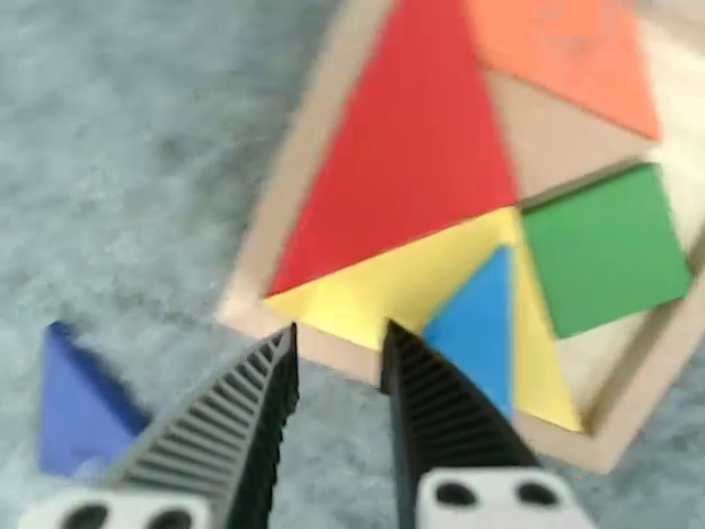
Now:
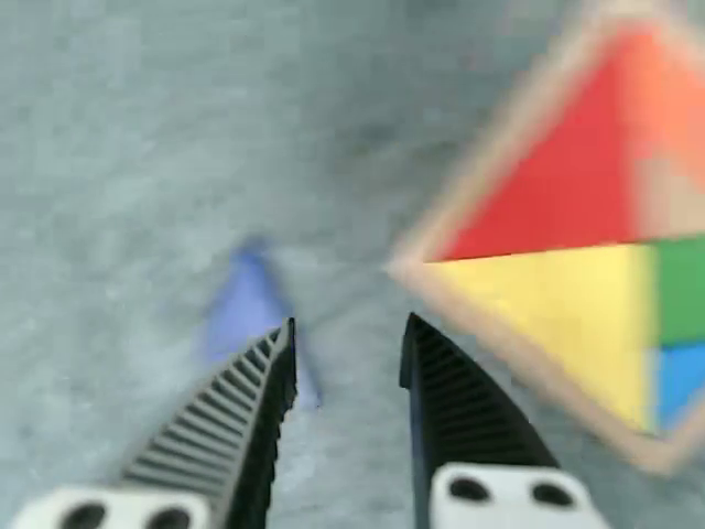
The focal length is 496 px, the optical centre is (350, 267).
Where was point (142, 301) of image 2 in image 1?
out of view
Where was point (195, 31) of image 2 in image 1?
out of view
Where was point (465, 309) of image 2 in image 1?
[325, 345]
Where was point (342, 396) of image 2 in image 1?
hidden
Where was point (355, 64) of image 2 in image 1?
[105, 90]
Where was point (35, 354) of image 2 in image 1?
out of view
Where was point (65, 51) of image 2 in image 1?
out of view
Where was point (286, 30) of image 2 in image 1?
[14, 75]
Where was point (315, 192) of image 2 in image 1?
[117, 253]
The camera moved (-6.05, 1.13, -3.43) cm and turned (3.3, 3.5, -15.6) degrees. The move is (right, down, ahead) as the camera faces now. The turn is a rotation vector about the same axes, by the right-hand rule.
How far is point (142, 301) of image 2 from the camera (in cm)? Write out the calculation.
Match in image 1: out of view, so can't triangulate
Estimated depth ≈ 18.3 cm
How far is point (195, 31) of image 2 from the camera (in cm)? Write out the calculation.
Match in image 1: out of view, so can't triangulate
Estimated depth ≈ 16.6 cm
